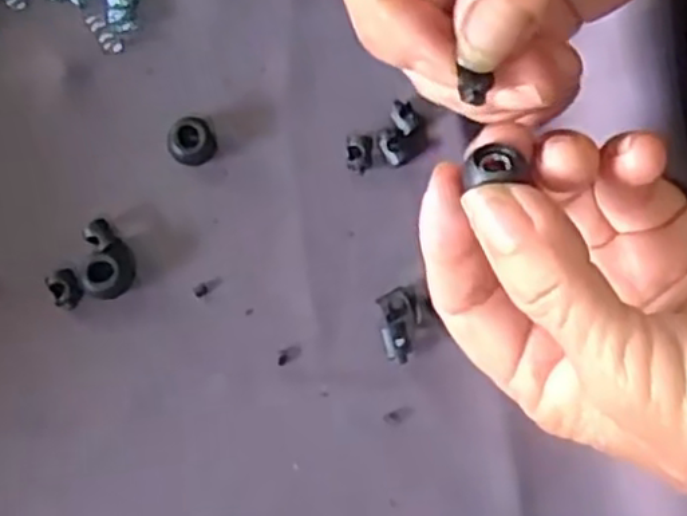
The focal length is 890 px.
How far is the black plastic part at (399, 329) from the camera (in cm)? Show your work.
Edge pixels: (394, 288), (407, 361)
Real size ~ 2.4 cm
Size in pixels = sqrt((407 - 394)**2 + (361 - 288)**2) = 74 px
Depth = focal length * real size / size in pixels = 890 * 2.4 / 74 = 28.9 cm
